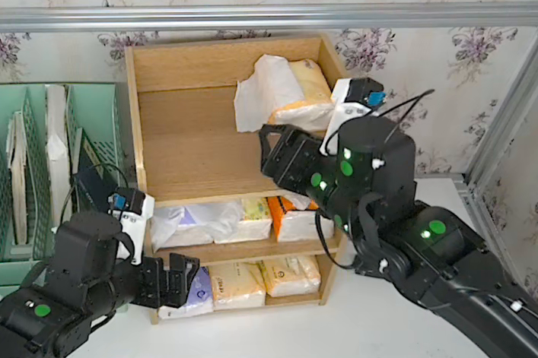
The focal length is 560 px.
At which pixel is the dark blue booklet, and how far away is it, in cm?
(96, 193), 103.4 cm
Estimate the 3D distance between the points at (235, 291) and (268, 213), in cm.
17.0
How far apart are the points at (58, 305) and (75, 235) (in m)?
0.07
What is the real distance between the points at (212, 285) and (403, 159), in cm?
53.3
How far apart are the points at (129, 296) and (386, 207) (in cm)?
32.8
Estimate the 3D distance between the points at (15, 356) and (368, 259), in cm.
34.1
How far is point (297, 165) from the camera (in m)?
0.62
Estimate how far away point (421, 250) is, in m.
0.50
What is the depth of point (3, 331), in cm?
53.0
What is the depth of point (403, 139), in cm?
50.6
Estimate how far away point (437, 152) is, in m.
1.23
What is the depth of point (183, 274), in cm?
68.7
